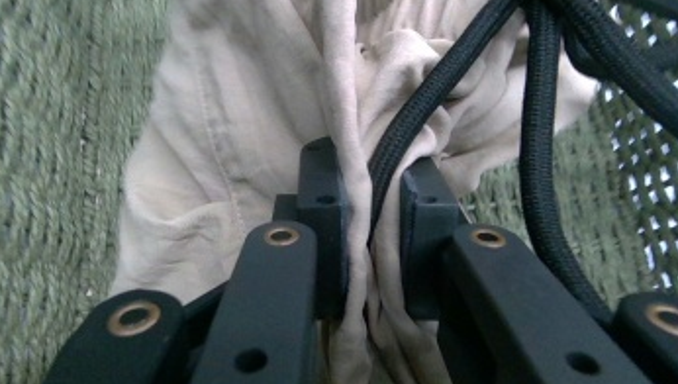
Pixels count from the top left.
The camera is separated from point (x=604, y=253) by 0.202 meters.
The estimated depth of point (x=410, y=128) from the camera is 0.098 meters.
From the viewpoint of this photo, point (x=430, y=255) is 0.086 meters away.
The estimated depth of point (x=53, y=46) from the camera is 0.168 meters.
Comparing how far point (x=48, y=241) and point (x=424, y=189) are from the camera, the nearer is point (x=424, y=189).
Seen from the camera, point (x=2, y=173) lies at a depth of 0.131 meters.
Measured point to point, point (x=2, y=173) and point (x=424, y=189) are 0.131 meters apart.
